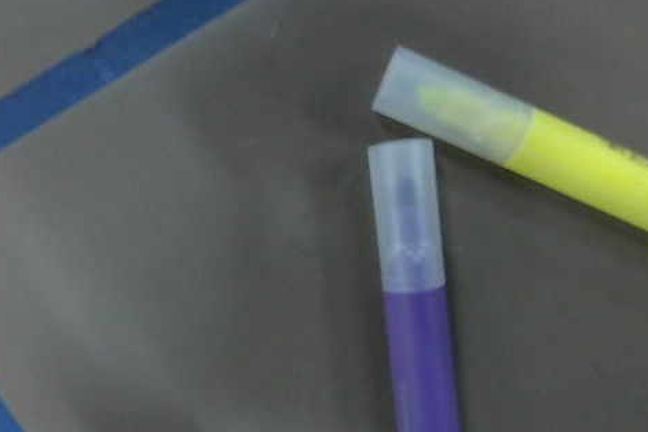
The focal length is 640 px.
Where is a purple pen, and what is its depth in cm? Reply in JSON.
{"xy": [427, 425], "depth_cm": 16.2}
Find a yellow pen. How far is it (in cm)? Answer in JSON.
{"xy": [614, 176], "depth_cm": 15.0}
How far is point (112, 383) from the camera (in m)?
0.162
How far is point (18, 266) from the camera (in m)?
0.157
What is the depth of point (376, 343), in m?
0.165
